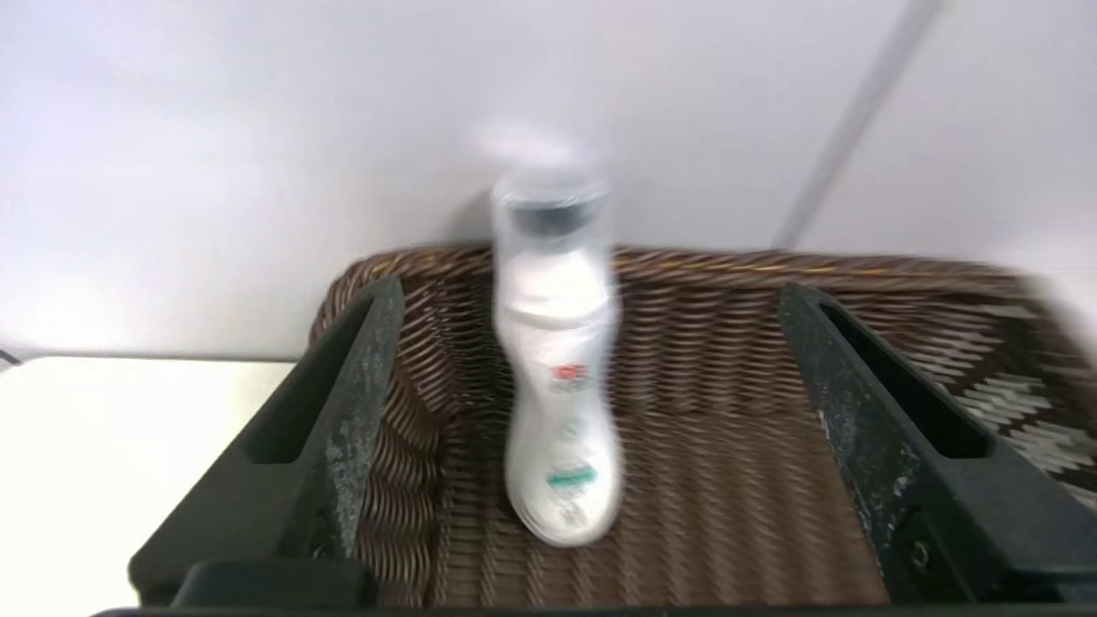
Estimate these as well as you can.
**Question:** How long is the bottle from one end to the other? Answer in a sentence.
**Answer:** It measures roughly 160 millimetres.

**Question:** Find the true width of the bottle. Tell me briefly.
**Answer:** Approximately 37 millimetres.

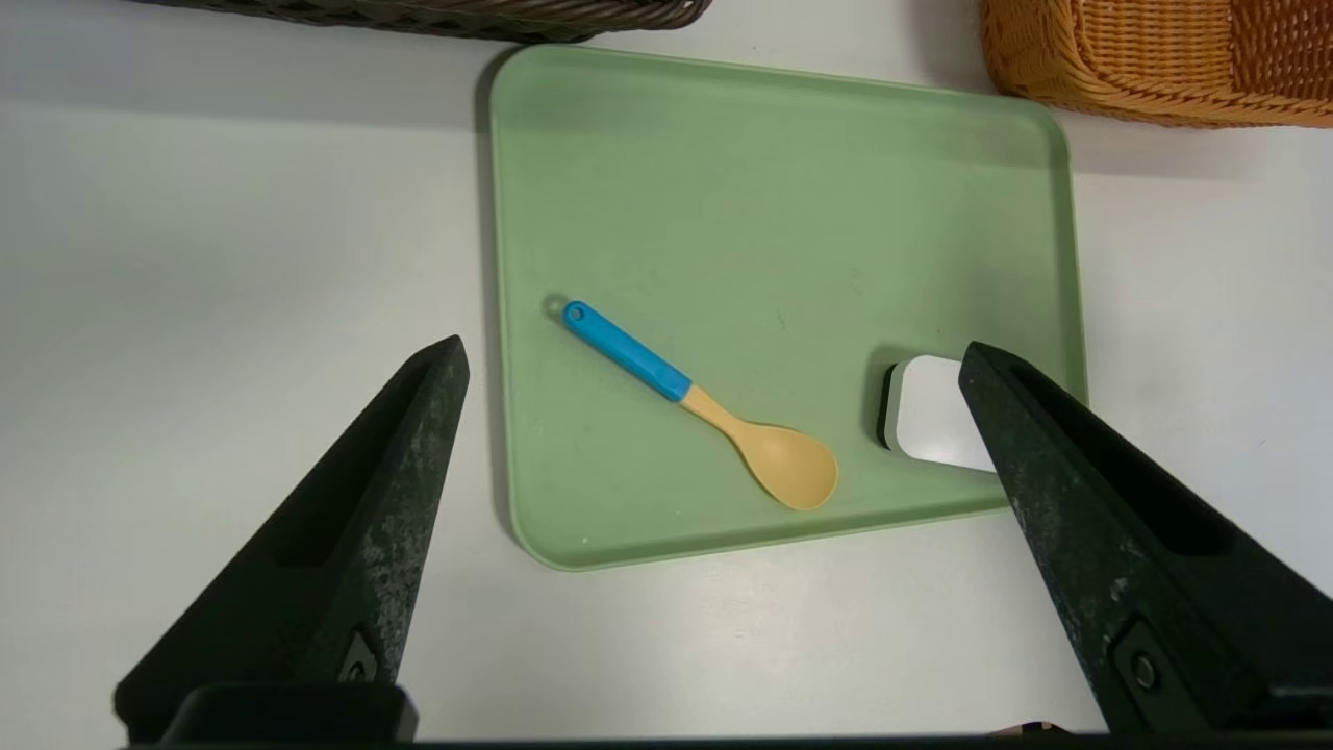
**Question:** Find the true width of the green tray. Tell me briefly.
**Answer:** Approximately 273 millimetres.

